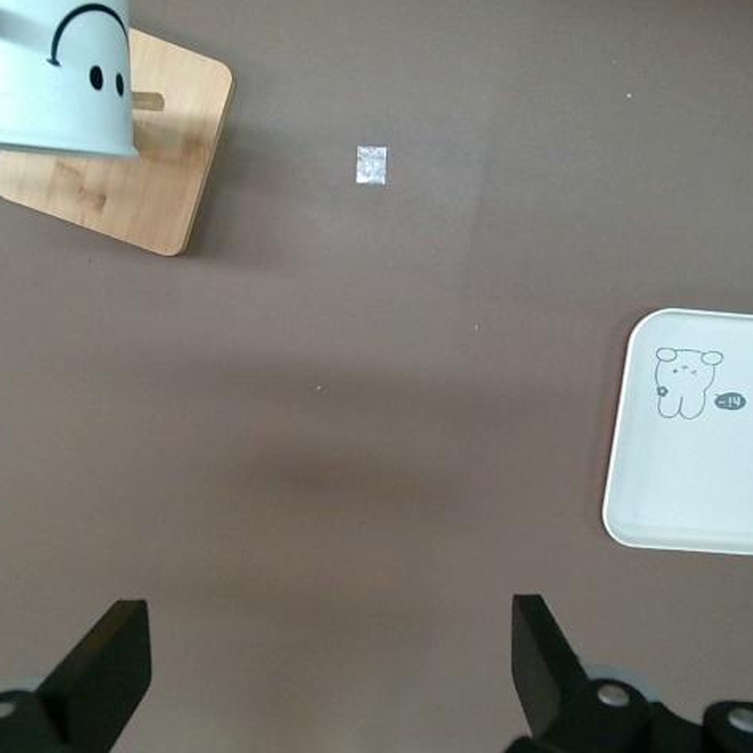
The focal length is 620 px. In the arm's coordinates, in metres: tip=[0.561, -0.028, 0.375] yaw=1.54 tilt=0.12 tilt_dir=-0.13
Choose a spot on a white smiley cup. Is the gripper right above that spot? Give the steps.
White smiley cup: pixel (21, 70)
Spot straight below the gripper: (366, 358)
Gap right in the picture ≈ -0.121 m
Gap up in the picture ≈ 0.162 m
Picture right, in the arm's axes = (cos(yaw), sin(yaw)) = (cos(1.54), sin(1.54)) = (0.031, 1.000)
Picture up, in the arm's axes = (-sin(yaw), cos(yaw)) = (-1.000, 0.031)
Move = gap right × picture right + gap up × picture up = -0.121 × (0.031, 1.000) + 0.162 × (-1.000, 0.031) = (-0.166, -0.116) m
Goal = tip + move = (0.561, -0.028) + (-0.166, -0.116) = (0.395, -0.144) m
Distance to move = √((-0.166)² + (-0.116)²) = 0.203 m
Lined up (within 0.02 m)? 0.203 ≥ 0.02, so no
